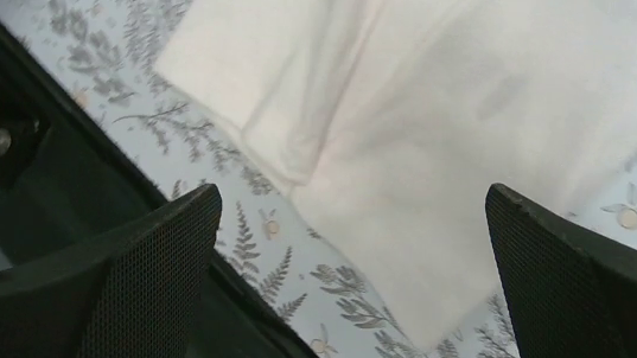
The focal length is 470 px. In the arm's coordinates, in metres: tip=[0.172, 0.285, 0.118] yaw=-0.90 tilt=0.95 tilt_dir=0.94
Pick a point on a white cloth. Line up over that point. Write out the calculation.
White cloth: at (520, 65)
Spot straight below the gripper: (423, 178)
Offset right in the picture ≈ 0.049 m
Offset up in the picture ≈ 0.057 m
Picture right, in the arm's axes = (cos(yaw), sin(yaw)) = (cos(-0.90), sin(-0.90)) = (0.622, -0.783)
Picture up, in the arm's axes = (-sin(yaw), cos(yaw)) = (0.783, 0.622)
Move = offset right × picture right + offset up × picture up = 0.049 × (0.622, -0.783) + 0.057 × (0.783, 0.622) = (0.075, -0.003) m
Target = tip + move = (0.172, 0.285) + (0.075, -0.003) = (0.247, 0.282) m
Length of the move = √(0.075² + (-0.003)²) = 0.075 m
Lined up already (within 0.02 m)? 0.075 ≥ 0.02, so no
